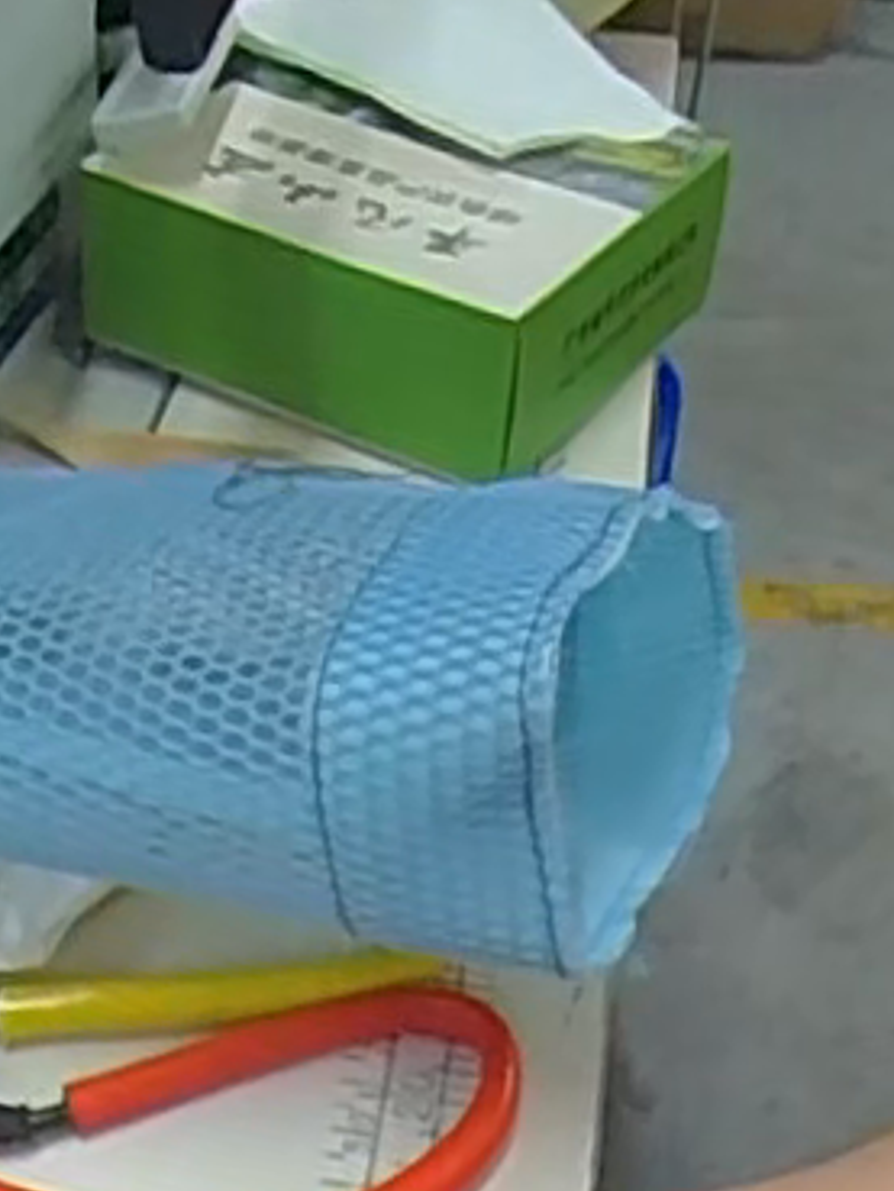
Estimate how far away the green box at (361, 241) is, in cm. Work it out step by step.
Opposite edges: (72, 190), (700, 307)
Real size: about 16.5 cm
Size in the image = sqrt((700 - 72)^2 + (307 - 190)^2) = 639 px
Focal length: about 1960 px
Depth = focal length * real size / size in the image = 1960 * 16.5 / 639 = 50.6 cm
